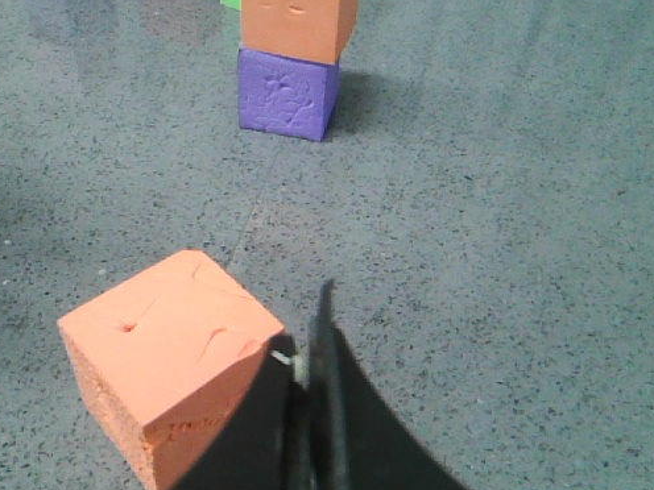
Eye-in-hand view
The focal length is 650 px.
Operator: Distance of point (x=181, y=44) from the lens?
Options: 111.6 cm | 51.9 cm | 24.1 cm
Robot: 51.9 cm
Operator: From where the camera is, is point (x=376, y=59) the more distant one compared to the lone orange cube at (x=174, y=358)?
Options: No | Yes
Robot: Yes
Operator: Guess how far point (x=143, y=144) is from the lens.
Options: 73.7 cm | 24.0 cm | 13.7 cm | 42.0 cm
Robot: 42.0 cm
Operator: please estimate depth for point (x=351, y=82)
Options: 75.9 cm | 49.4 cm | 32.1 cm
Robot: 49.4 cm
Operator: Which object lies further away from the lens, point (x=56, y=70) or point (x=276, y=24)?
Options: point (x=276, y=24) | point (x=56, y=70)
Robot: point (x=56, y=70)
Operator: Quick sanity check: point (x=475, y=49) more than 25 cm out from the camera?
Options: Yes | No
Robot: Yes
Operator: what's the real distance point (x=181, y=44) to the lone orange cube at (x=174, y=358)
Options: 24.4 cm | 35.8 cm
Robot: 35.8 cm
